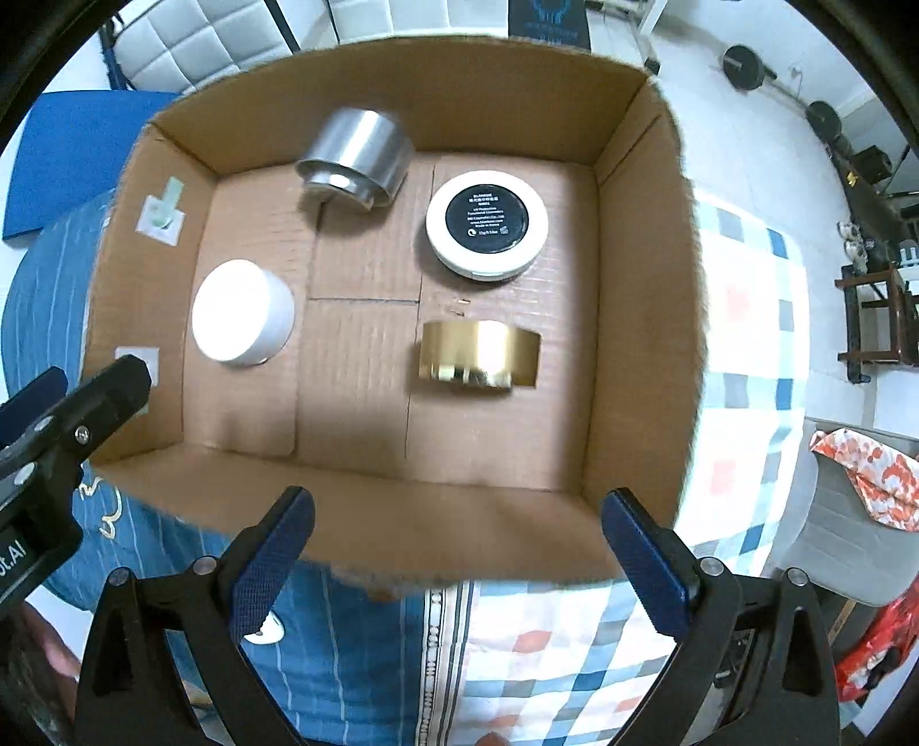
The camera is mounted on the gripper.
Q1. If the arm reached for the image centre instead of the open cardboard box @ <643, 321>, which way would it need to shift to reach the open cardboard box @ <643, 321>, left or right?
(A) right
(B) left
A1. (A)

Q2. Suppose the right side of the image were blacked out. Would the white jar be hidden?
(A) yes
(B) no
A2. (B)

